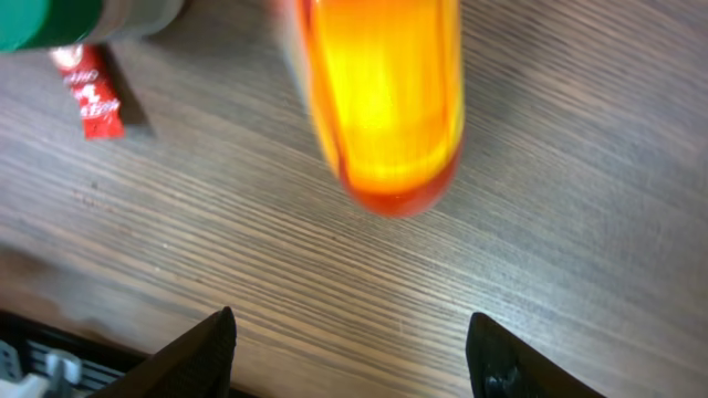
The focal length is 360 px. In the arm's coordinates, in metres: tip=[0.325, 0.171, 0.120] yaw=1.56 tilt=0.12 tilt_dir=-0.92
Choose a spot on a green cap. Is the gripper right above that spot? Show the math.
Green cap: at (40, 22)
Going straight down, the gripper lands at: (373, 149)
Gap right in the picture ~ -0.107 m
Gap up in the picture ~ 0.071 m
Picture right, in the arm's axes = (cos(yaw), sin(yaw)) = (cos(1.56), sin(1.56)) = (0.011, 1.000)
Picture up, in the arm's axes = (-sin(yaw), cos(yaw)) = (-1.000, 0.011)
Move = gap right * picture right + gap up * picture up = -0.107 * (0.011, 1.000) + 0.071 * (-1.000, 0.011) = (-0.072, -0.106) m
Target = tip + move = (0.325, 0.171) + (-0.072, -0.106) = (0.253, 0.065) m
Length of the move = sqrt((-0.072)**2 + (-0.106)**2) = 0.128 m
Lined up (within 0.02 m)? 0.128 >= 0.02, so no
